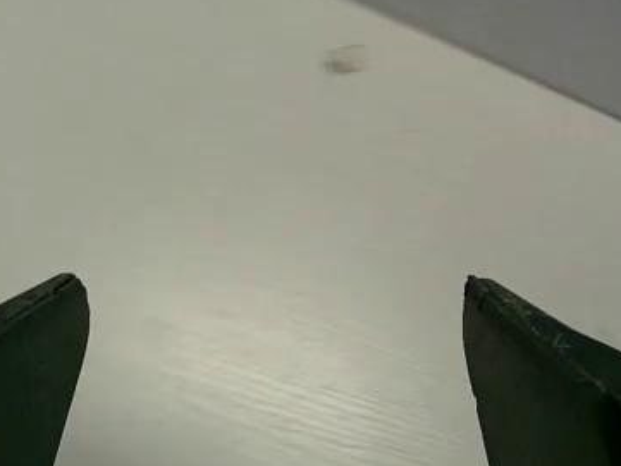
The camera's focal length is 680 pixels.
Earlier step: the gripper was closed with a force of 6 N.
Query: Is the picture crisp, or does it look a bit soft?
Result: It looks rather soft and blurry, especially on the pale surface.
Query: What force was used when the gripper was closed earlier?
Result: The gripper was closed with a force of 6 N.
Query: Find the depth of the spot at [527, 435]. A rough figure will do. Spell it out.
Result: Eleven centimetres
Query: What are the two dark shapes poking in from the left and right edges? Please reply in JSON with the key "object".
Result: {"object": "gripper fingers"}
Query: The table at [310, 227] from the spot at [291, 183], distance? A rough figure will do. Spell it out.
Result: Three centimetres
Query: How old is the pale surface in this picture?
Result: I can't tell its age from a photo.
